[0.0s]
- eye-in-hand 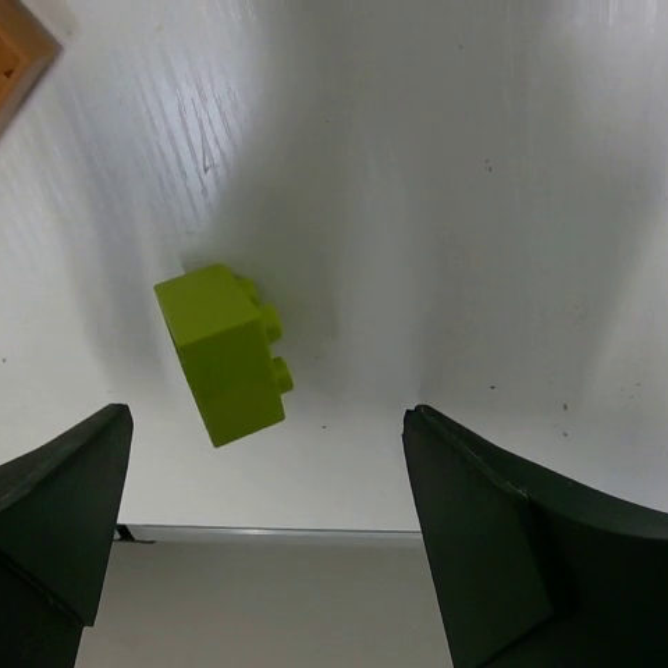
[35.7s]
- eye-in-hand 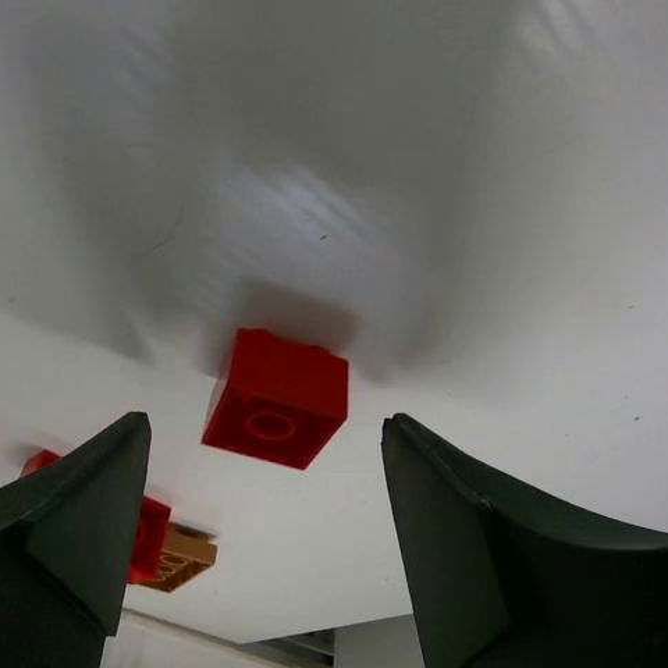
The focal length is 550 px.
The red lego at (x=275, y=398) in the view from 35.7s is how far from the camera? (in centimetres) 13.4
